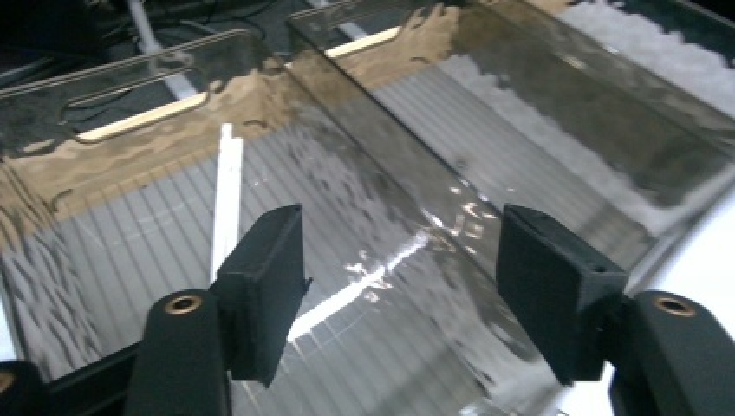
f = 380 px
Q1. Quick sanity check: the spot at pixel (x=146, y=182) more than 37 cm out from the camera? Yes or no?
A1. no

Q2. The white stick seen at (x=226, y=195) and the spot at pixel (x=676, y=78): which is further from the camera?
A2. the spot at pixel (x=676, y=78)

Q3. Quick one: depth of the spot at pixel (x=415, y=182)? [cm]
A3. 22 cm

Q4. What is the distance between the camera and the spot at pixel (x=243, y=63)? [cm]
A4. 25 cm

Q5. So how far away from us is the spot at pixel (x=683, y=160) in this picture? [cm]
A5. 24 cm

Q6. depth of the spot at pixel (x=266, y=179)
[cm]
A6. 26 cm

